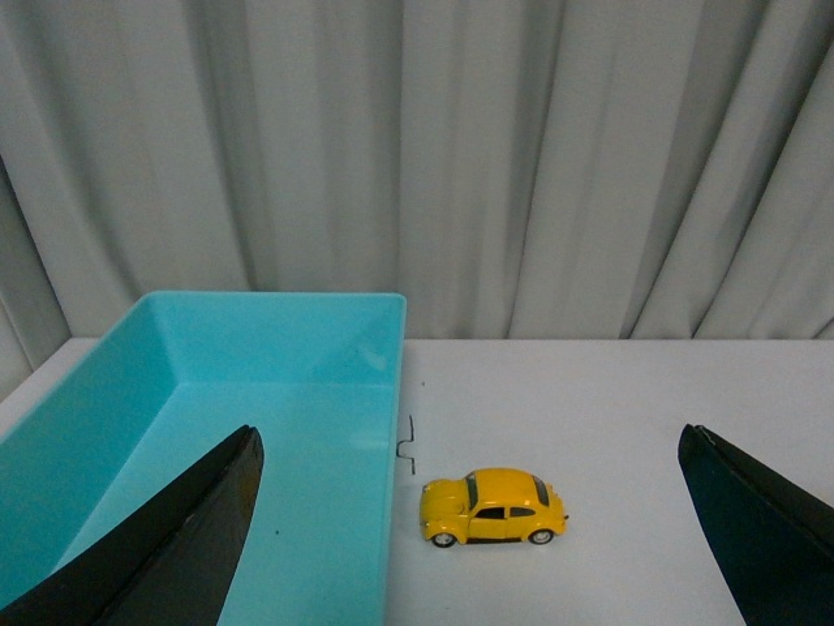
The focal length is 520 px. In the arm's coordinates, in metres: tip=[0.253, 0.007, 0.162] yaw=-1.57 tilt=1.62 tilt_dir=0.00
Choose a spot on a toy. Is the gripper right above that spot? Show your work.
Toy: at (494, 506)
Spot straight below the gripper: below the image
Gap right in the image: about 0.051 m
Gap up in the image: about 0.177 m
Image right, in the arm's axes = (cos(yaw), sin(yaw)) = (cos(-1.57), sin(-1.57)) = (0.001, -1.000)
Image up, in the arm's axes = (-sin(yaw), cos(yaw)) = (1.000, 0.001)
Move = gap right * image right + gap up * image up = 0.051 * (0.001, -1.000) + 0.177 * (1.000, 0.001) = (0.177, -0.051) m
New position = tip + move = (0.253, 0.007) + (0.177, -0.051) = (0.430, -0.044) m
Distance to move = sqrt(0.177^2 + (-0.051)^2) = 0.184 m
Lined up (within 0.02 m)? 0.184 >= 0.02, so no
